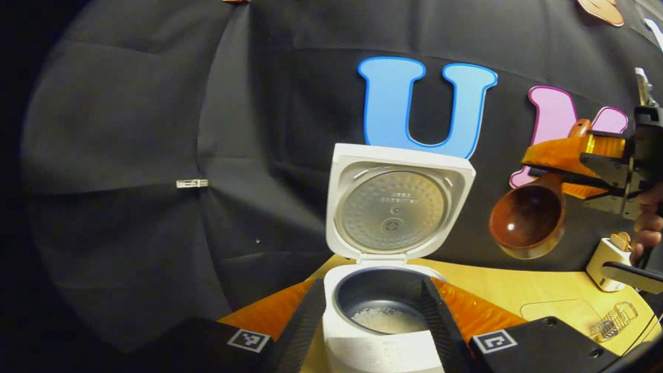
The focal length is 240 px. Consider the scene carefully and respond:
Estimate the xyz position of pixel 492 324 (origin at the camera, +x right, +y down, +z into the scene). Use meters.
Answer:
(0.069, 0.075, 0.073)

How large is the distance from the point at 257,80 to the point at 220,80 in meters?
0.124

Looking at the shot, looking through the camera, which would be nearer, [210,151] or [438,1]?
[438,1]

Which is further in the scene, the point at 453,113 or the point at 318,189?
the point at 318,189

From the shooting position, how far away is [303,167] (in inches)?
28.11

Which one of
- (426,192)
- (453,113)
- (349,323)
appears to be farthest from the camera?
(453,113)

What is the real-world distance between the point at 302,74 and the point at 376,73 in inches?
8.53

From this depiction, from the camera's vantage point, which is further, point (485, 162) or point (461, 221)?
point (461, 221)

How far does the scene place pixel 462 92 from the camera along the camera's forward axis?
0.447 m

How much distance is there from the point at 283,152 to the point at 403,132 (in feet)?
1.225

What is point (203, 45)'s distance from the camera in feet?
1.717

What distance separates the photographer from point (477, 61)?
1.313 feet

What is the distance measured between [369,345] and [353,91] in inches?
23.31

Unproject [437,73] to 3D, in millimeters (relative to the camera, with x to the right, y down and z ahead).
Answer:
(236, -300, 456)

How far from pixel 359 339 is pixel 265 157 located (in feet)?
2.136

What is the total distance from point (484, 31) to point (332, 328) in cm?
73.5

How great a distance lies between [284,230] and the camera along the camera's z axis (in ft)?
2.728

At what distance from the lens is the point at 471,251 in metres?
0.616

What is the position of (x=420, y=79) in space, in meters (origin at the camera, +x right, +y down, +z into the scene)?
(0.201, -0.287, 0.479)

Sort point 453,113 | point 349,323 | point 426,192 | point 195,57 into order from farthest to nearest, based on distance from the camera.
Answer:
point 195,57, point 453,113, point 426,192, point 349,323

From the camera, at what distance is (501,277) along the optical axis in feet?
1.884

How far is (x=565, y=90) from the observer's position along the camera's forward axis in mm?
308

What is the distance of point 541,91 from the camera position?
1.127 ft
